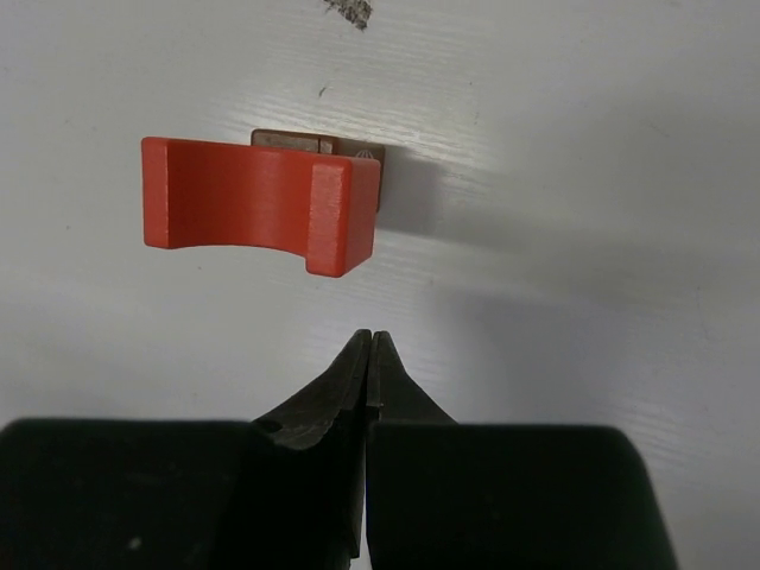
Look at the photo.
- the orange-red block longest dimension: 62 mm.
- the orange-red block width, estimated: 29 mm.
